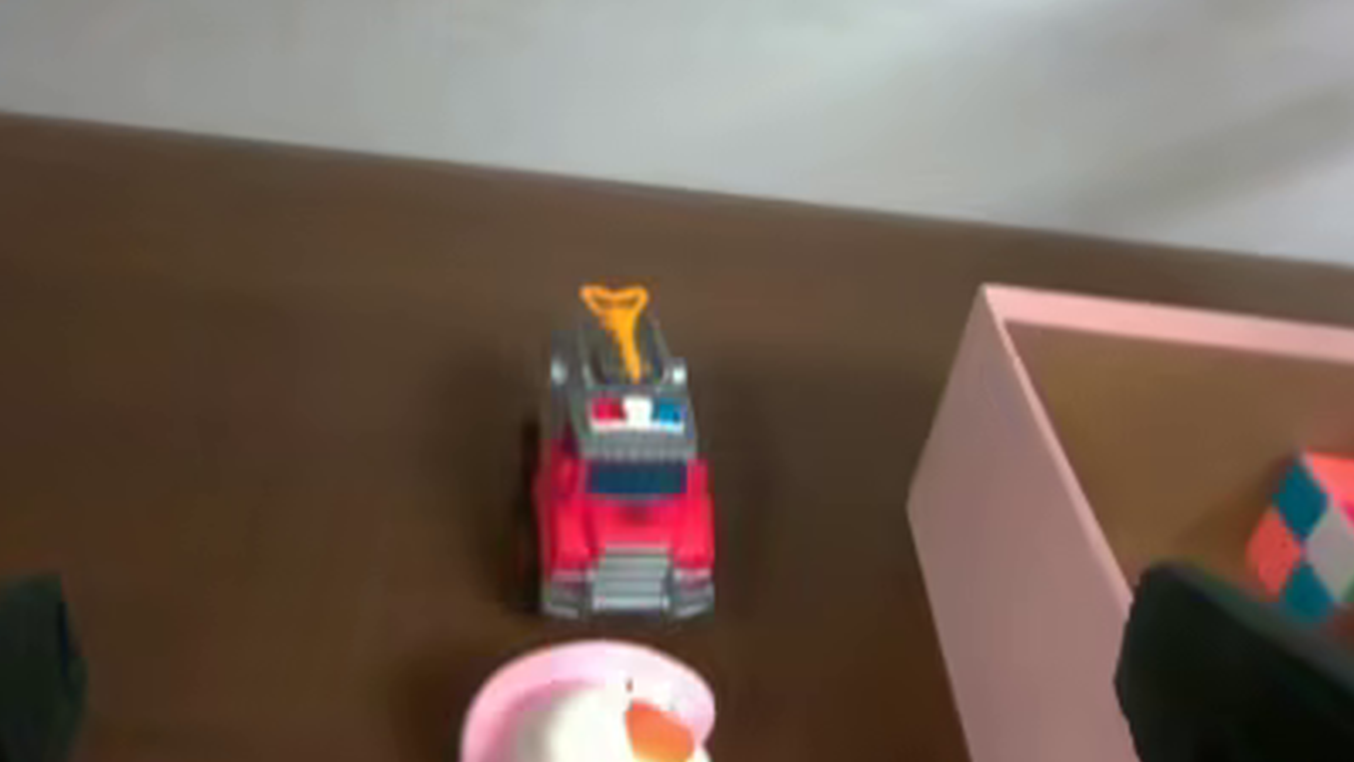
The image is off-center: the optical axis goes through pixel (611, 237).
Measured from the camera, what are the coordinates of the toy truck along x forward, y right, z up? Please use cm. (33.7, 0.5, -7.2)
